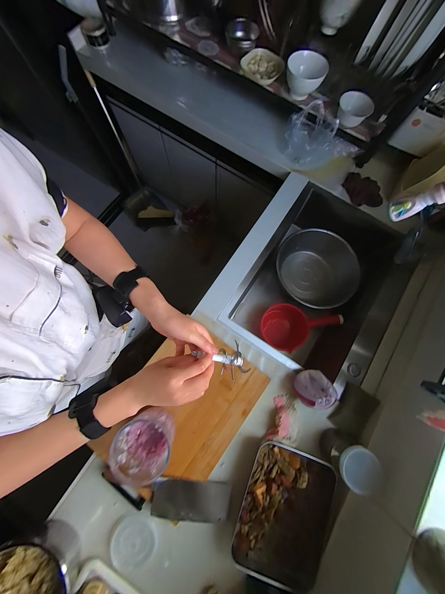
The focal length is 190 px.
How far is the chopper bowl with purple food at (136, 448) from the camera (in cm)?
43.6
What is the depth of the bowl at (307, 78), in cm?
62.9
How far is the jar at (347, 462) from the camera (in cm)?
44.5
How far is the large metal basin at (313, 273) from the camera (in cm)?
75.9
